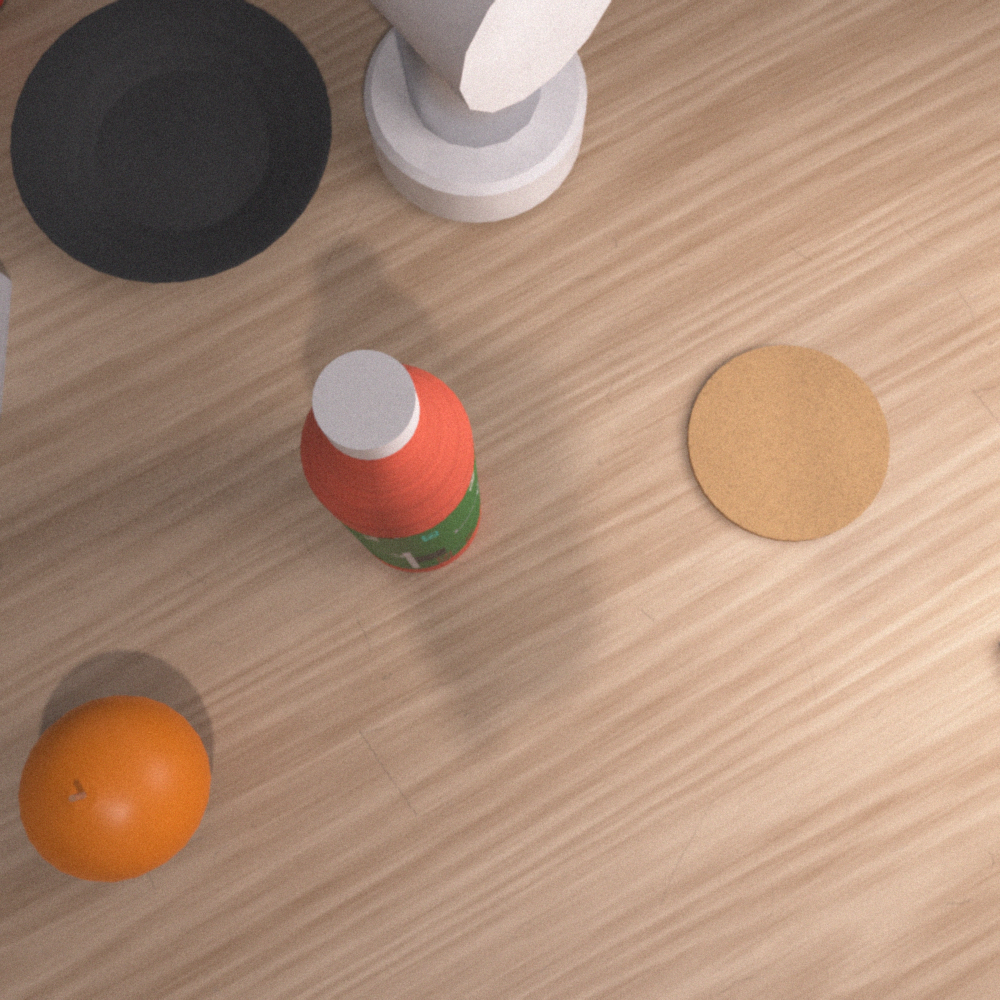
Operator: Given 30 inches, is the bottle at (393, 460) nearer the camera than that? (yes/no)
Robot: yes
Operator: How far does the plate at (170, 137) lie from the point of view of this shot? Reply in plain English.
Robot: Roughly 19.7 inches from the viewpoint.
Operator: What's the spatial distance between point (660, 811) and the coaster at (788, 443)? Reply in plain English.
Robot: About 7.1 inches apart.
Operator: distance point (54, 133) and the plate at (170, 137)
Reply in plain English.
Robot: Looks like 2.2 inches.
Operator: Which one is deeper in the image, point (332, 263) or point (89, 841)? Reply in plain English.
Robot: Point (332, 263), it's more distant.
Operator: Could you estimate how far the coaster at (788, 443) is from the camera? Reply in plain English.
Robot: Roughly 18.5 inches.
